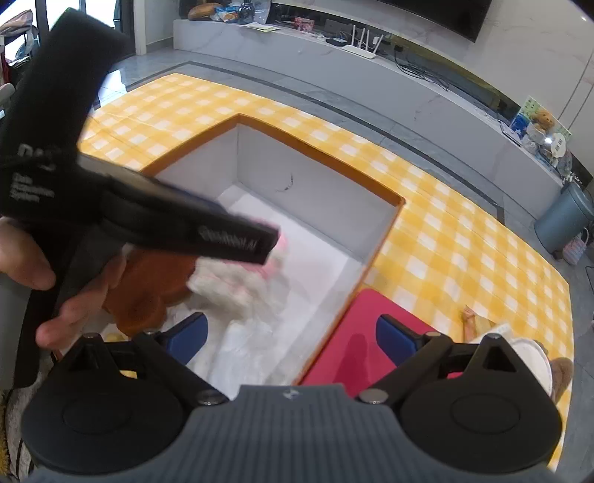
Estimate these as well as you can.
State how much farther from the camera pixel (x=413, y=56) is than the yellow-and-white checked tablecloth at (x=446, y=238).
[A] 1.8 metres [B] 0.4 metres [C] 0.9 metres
C
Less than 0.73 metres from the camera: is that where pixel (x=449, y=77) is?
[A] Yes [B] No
B
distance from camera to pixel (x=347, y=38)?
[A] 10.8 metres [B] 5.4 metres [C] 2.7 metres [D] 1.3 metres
D
